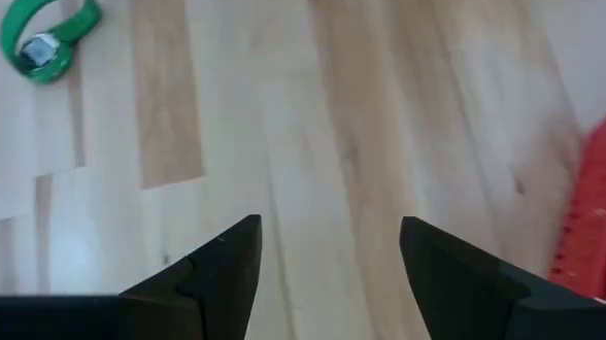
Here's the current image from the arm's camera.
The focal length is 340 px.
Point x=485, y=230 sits 184mm from the camera.
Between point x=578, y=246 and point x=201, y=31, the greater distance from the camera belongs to point x=201, y=31.
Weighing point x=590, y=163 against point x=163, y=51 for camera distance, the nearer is point x=590, y=163.
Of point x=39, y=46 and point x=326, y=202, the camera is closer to point x=326, y=202.
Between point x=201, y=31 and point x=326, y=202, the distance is 150mm.
